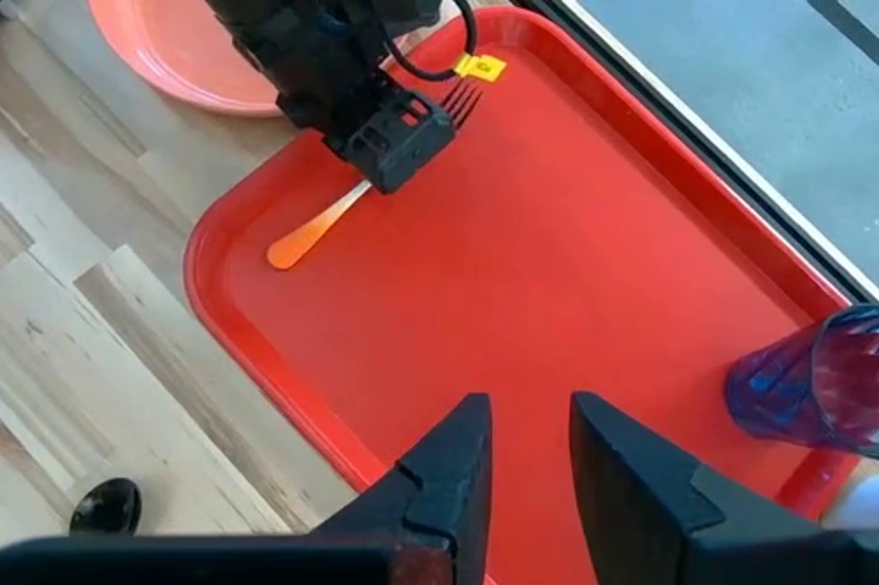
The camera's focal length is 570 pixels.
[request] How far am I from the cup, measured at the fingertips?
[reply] 363mm
